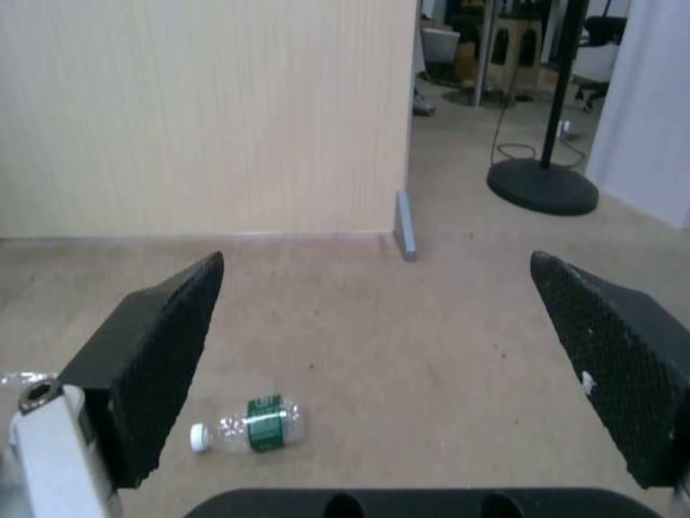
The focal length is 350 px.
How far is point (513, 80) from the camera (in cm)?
291.0
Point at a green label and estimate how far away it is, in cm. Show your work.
Pixel: (264, 423)
Endpoints: (247, 424), (281, 422)
Span in pixels = sqrt((281 - 247)^2 + (424 - 422)^2) = 34 px
Actual span: about 5.3 cm
Distance = focal length * actual span / span in pixels = 350 * 5.3 / 34 = 54.6 cm
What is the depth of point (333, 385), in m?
0.648
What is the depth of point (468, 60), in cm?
326.7
